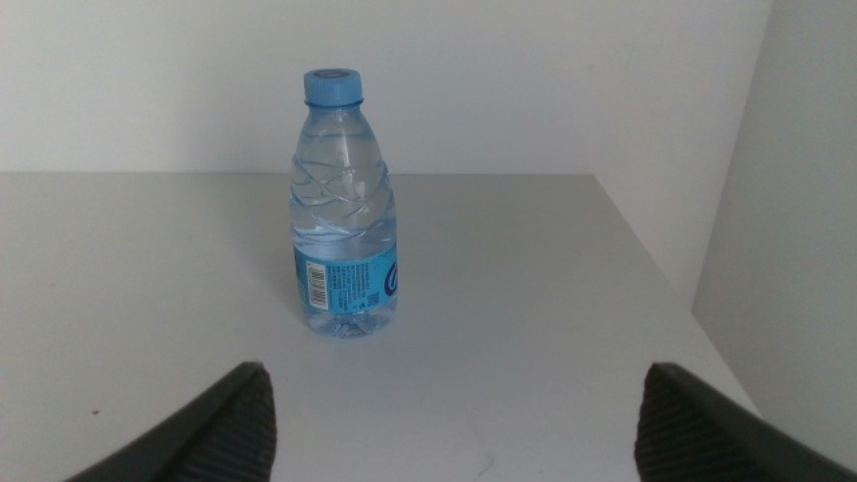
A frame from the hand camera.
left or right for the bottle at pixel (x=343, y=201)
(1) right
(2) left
(2) left
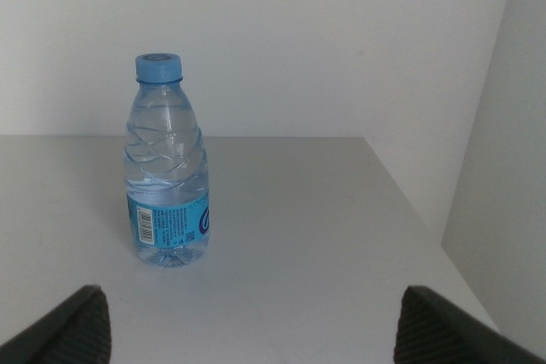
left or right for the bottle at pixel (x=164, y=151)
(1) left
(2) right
(1) left
